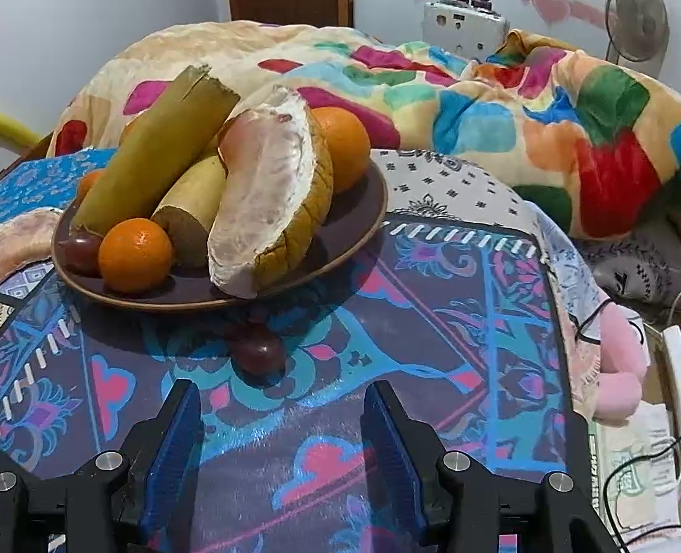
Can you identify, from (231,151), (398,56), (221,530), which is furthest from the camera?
(398,56)

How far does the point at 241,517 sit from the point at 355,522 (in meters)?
0.036

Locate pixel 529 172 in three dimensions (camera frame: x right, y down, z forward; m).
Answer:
(0.241, -0.131, 0.412)

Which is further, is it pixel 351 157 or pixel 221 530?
pixel 351 157

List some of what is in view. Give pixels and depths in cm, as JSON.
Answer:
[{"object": "lone grape", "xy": [258, 352], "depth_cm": 13.2}, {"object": "colourful blanket", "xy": [501, 99], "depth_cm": 51.7}]

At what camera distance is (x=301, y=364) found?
0.464 feet

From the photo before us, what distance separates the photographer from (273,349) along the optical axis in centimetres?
13.4

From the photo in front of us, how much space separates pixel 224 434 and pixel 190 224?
0.282 feet

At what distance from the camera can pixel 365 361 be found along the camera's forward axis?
14.4 centimetres

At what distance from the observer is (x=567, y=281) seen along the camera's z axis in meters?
0.358

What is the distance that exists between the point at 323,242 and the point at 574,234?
413mm

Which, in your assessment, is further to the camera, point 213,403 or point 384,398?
point 213,403

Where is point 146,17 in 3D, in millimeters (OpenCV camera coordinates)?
(-974, -1463, 1470)

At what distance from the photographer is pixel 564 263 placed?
1.204 ft

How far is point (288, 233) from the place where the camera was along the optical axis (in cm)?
12.4

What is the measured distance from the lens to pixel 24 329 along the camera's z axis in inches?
5.49

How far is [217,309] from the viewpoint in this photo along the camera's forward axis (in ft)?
0.515

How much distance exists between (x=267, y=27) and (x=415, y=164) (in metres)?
0.855
